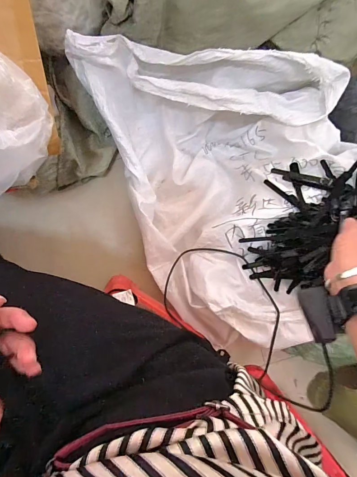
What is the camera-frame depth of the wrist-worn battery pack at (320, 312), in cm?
39.3
